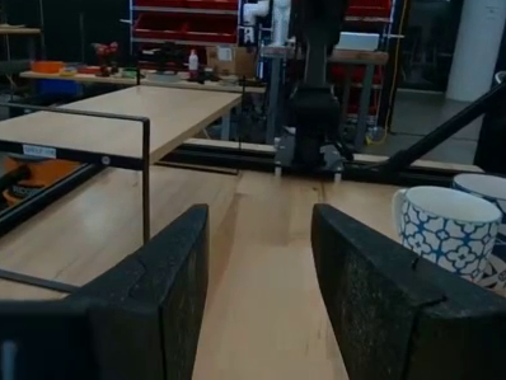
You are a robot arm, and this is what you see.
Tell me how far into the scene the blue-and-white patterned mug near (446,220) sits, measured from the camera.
Roughly 358mm from the viewpoint.
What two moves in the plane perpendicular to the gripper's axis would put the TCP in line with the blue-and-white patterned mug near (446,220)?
Go 178mm right and 120mm down.
